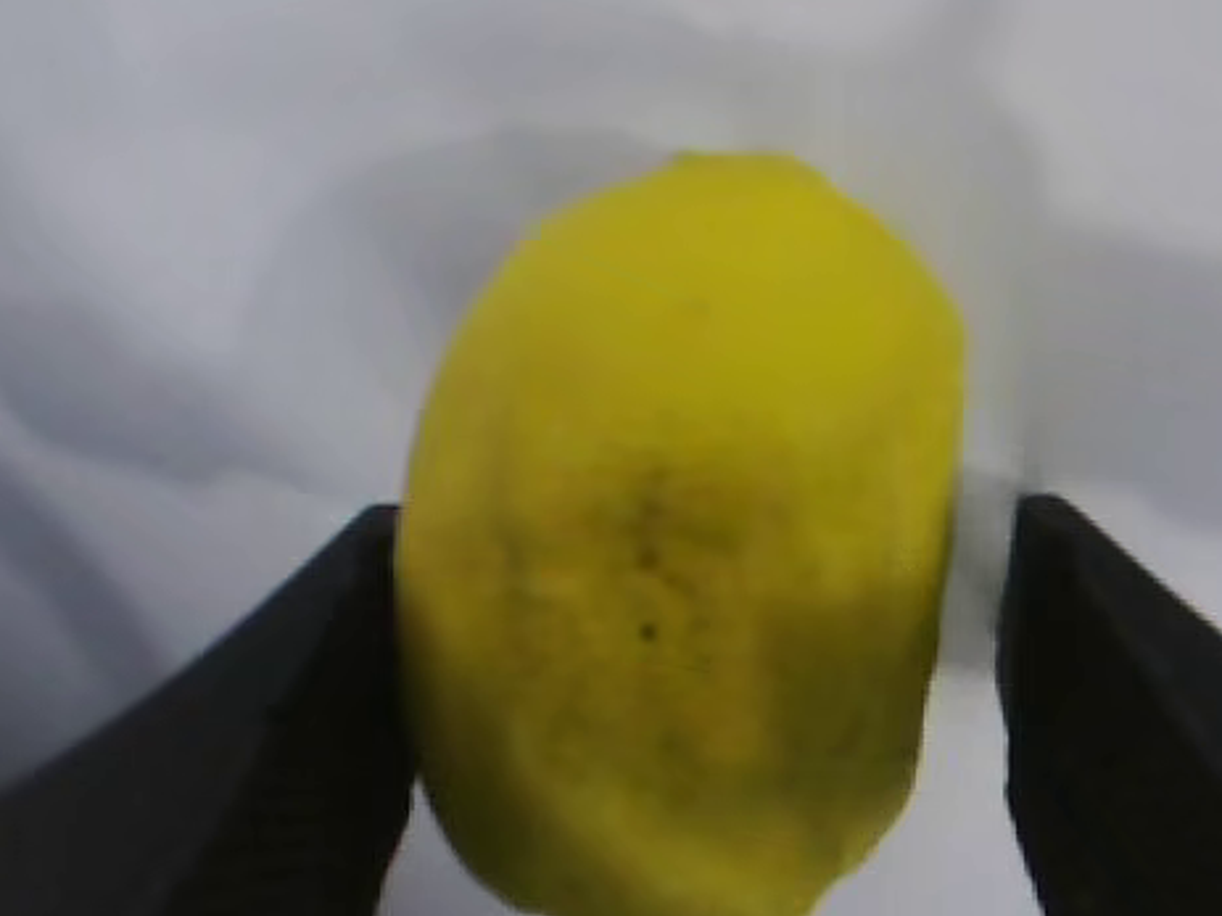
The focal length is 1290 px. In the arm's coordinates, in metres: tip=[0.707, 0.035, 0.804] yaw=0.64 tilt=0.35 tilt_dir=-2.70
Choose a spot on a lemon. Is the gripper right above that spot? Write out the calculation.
Lemon: pixel (687, 550)
Where the gripper would land: (703, 590)
Error right in the image ≈ 0.008 m
Error up in the image ≈ 0.021 m
Image right, in the arm's axes = (cos(yaw), sin(yaw)) = (cos(0.64), sin(0.64)) = (0.802, 0.597)
Image up, in the arm's axes = (-sin(yaw), cos(yaw)) = (-0.597, 0.802)
Move = error right * image right + error up * image up = 0.008 * (0.802, 0.597) + 0.021 * (-0.597, 0.802) = (-0.006, 0.022) m
Goal = tip + move = (0.707, 0.035) + (-0.006, 0.022) = (0.701, 0.057) m
Distance to move = sqrt((-0.006)^2 + 0.022^2) = 0.023 m
Lined up (within 0.02 m)? 0.023 >= 0.02, so no
